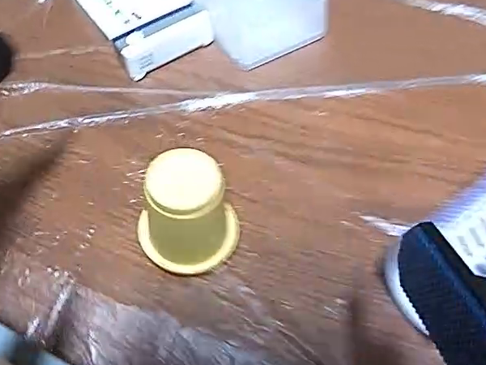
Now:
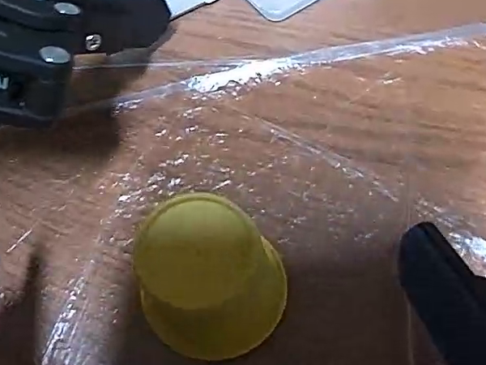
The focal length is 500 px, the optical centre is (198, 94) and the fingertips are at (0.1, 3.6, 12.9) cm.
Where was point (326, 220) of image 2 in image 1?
[267, 196]
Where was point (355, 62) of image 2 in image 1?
[299, 99]
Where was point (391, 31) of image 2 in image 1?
[328, 81]
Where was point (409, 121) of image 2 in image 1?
[332, 140]
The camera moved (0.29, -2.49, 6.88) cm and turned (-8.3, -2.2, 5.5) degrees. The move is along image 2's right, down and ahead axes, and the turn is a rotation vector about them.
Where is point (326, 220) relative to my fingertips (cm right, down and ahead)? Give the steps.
In image 1: (267, 196)
Lens distortion: small
Without the rotation = (267, 196) rotated by (8.3, 2.2, -5.5) degrees = (291, 115)
Parallax in y = 115 − 220 = -105 px
Pixels from centre = 115 − 94 = 21 px
Depth = (focal length × move down − pixels from centre × move ahead) ÷ parallax = (500 × (-2.49) − 21 × 6.88) ÷ (-105) = (-1245 − 144.48) ÷ (-105) = -1389.48 ÷ (-105) = 13.2 cm
Right of the camera ≈ 3.5 cm
Down from the camera ≈ 3.5 cm
From the fingertips = (right, down, depth) − fingertips = (3.5, 3.5, 13.2) − (0.1, 3.6, 12.9) = (3.4, -0.1, 0.3) cm
Between the fingers? maybe
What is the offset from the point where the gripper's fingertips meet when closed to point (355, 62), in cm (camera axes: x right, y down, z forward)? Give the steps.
In image 1: (299, 99)
Lens distortion: small
Without the rotation = (299, 99) rotated by (8.3, 2.2, -5.5) degrees = (317, 15)
Parallax in y = 15 − 62 = -47 px
Pixels from centre = 15 − 94 = -79 px
Depth = (focal length × move down − pixels from centre × move ahead) ÷ parallax = (500 × (-2.49) − (-79) × 6.88) ÷ (-47) = (-1245 − (-543.52)) ÷ (-47) = -701.48 ÷ (-47) = 14.9 cm
Right of the camera ≈ 4.8 cm
Down from the camera ≈ -1.0 cm
From the fingertips = (right, down, depth) − fingertips = (4.8, -1.0, 14.9) − (0.1, 3.6, 12.9) = (4.7, -4.6, 2.0) cm
Between the fingers? no
